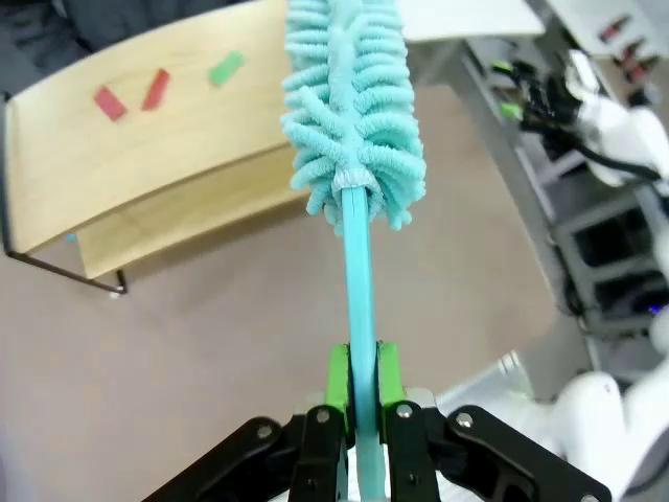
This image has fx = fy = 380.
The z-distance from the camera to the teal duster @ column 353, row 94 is 13.8 centimeters.
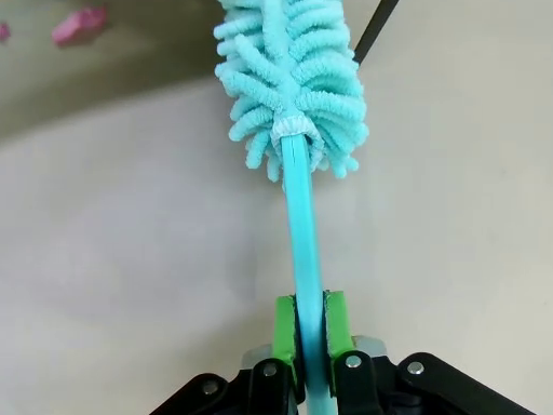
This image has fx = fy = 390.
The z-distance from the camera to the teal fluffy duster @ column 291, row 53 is 13.7 centimeters.
